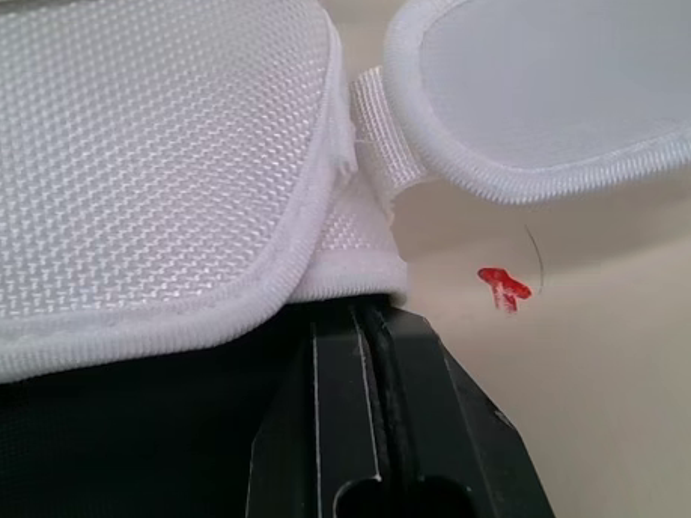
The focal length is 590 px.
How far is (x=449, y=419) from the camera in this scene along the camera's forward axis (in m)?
0.063

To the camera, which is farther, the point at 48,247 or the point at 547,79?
the point at 547,79

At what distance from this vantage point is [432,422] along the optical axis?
63 mm

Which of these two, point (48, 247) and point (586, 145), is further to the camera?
point (586, 145)

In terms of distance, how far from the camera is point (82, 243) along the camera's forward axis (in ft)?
0.228

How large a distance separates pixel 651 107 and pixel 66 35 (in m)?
0.090

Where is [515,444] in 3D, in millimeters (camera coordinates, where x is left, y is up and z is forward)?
(-18, -20, 63)

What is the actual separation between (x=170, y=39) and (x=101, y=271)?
0.116 feet

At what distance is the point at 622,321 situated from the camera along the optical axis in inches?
4.62

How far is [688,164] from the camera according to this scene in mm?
92

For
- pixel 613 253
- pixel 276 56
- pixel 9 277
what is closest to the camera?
pixel 9 277

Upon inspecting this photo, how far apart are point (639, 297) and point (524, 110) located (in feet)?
0.163

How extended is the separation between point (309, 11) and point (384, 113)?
0.020 meters

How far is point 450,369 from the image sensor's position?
0.233 feet

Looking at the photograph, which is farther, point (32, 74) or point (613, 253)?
point (613, 253)

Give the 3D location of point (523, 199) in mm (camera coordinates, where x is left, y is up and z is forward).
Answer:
(-28, 9, 95)

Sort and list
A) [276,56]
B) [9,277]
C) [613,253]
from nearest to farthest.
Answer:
[9,277]
[276,56]
[613,253]

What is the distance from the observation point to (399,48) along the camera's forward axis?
99 millimetres

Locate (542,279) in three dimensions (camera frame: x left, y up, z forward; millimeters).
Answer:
(-41, -4, 125)

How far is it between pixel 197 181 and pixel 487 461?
49 millimetres

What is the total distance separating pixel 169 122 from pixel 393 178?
3.9cm

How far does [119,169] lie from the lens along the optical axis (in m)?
0.074

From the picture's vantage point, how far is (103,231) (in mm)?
70
